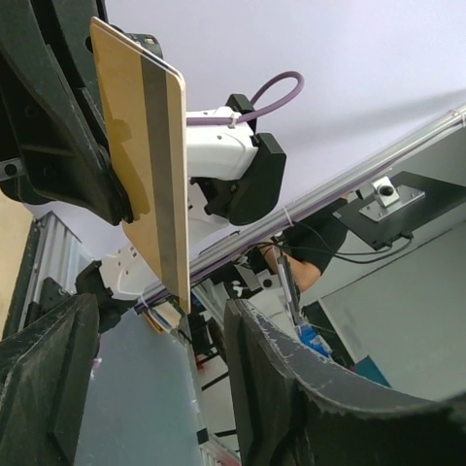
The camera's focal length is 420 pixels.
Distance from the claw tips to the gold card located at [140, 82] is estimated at 8 cm.
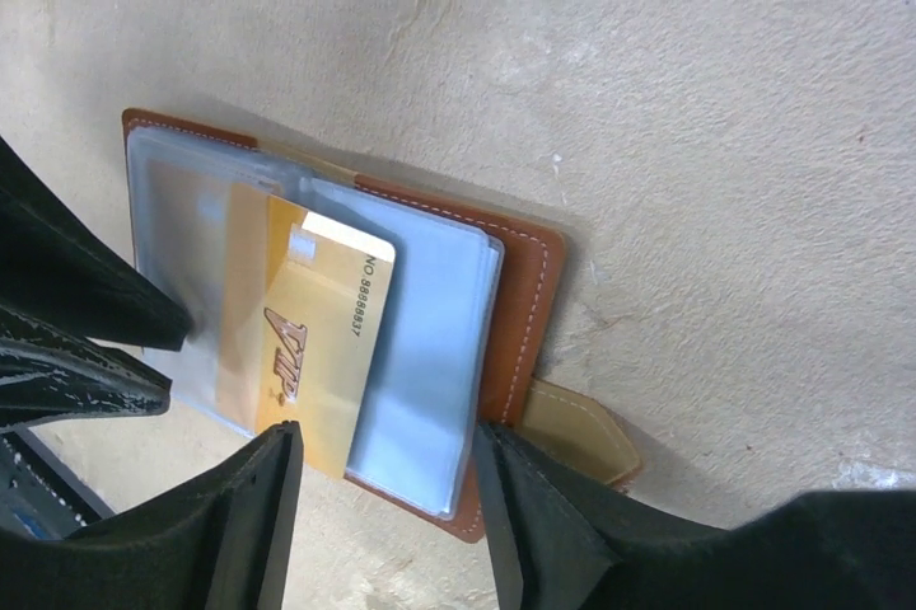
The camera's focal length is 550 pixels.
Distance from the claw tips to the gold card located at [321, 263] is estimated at 4 cm.
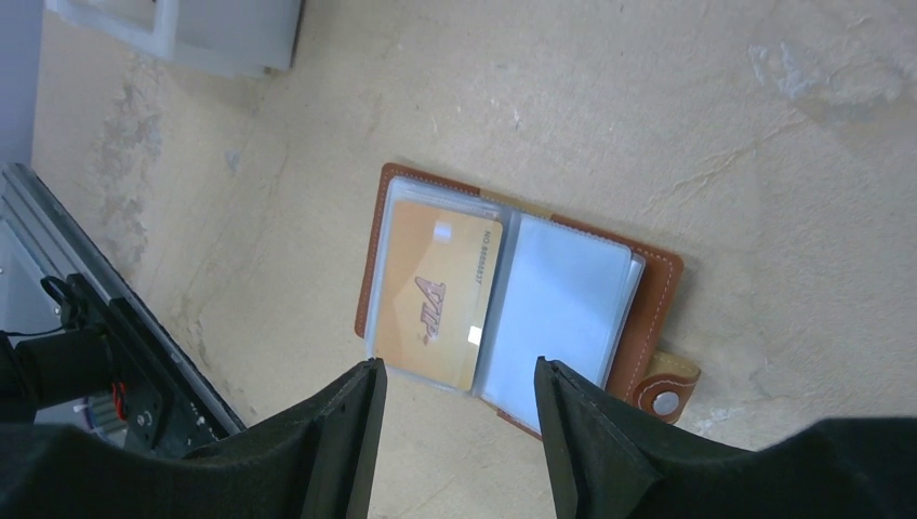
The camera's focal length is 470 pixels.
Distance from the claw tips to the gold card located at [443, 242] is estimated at 8 cm.
